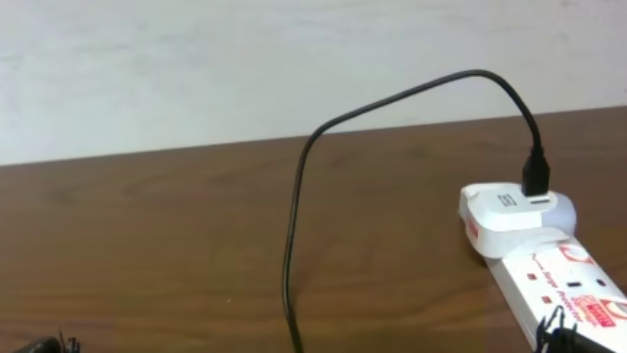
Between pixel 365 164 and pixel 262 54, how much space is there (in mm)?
185

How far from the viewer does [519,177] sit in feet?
1.585

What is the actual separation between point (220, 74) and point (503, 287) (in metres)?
0.412

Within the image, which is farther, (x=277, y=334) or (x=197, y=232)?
(x=197, y=232)

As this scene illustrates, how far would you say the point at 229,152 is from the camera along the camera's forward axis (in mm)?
609

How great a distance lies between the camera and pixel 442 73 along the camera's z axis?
1.948 feet

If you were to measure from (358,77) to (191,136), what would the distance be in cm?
23.1

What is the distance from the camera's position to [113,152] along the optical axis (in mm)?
635

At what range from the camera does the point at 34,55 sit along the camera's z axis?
57.3cm

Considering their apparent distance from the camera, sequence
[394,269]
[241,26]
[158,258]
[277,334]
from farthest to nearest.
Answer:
[241,26] → [158,258] → [394,269] → [277,334]

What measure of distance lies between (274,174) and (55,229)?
24.3 centimetres

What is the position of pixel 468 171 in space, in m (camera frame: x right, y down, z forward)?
(0.161, -0.005, 0.499)

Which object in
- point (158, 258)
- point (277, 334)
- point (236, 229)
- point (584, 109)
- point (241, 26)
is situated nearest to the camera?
point (277, 334)

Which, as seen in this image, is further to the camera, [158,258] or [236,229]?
[236,229]

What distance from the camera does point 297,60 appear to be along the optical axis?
1.916 ft

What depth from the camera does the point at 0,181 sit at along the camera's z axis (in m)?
0.612

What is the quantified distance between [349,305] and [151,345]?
0.147m

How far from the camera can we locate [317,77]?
59.4 centimetres

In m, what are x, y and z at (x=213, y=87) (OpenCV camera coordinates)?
(-0.126, -0.112, 0.597)

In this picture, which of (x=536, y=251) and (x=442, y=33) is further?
(x=442, y=33)

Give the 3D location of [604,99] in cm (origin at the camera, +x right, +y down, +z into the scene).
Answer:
(36.8, -9.7, 61.2)

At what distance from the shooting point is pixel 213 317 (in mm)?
346

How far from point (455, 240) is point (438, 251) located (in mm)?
21
